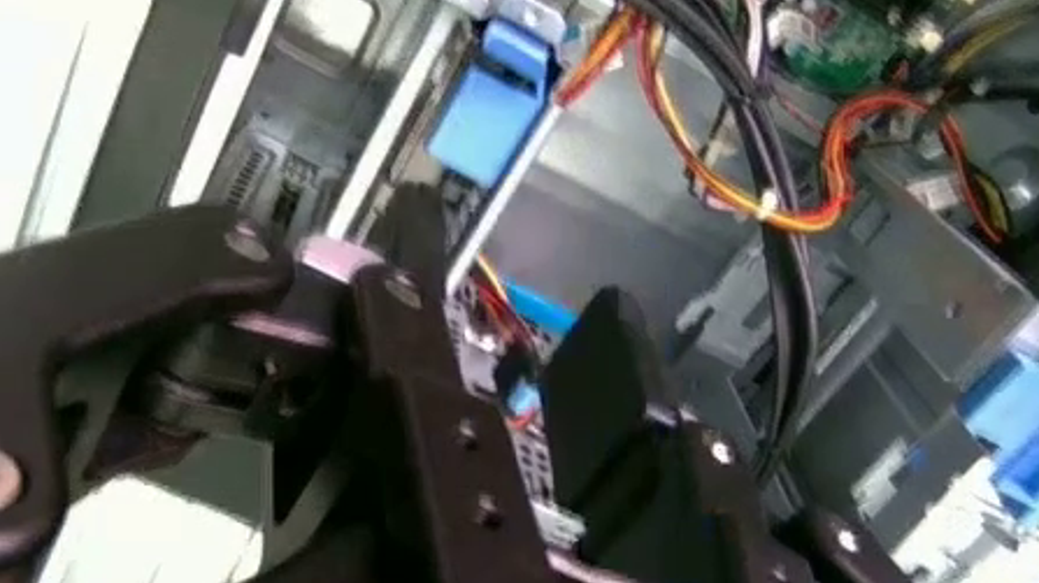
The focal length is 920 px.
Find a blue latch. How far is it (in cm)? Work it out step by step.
Position in the image: (496, 105)
Edge pixels: (460, 173), (532, 35)
Apparent size = sqrt((532 - 460)**2 + (173 - 35)**2) = 156 px
Actual size ~ 4.0 cm
Depth = focal length * actual size / apparent size = 920 * 4.0 / 156 = 23.6 cm
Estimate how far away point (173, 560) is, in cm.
53.6
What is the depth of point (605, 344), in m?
0.143
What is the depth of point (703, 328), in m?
0.384
